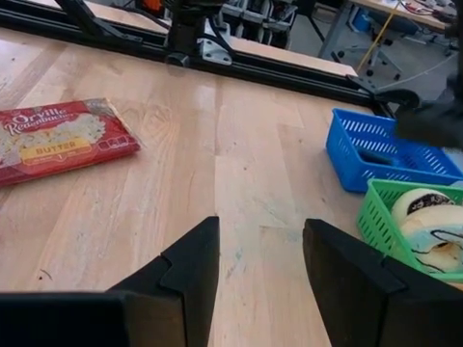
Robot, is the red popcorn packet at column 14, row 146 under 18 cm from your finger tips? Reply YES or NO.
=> NO
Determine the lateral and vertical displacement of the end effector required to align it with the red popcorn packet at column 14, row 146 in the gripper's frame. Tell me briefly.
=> It's 21.3 cm left and 2.0 cm down.
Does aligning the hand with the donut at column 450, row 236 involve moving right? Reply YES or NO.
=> YES
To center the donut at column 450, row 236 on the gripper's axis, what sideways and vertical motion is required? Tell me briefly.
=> Go 18.0 cm right and 8.7 cm down.
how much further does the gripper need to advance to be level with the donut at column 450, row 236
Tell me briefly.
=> Still 13.6 cm.
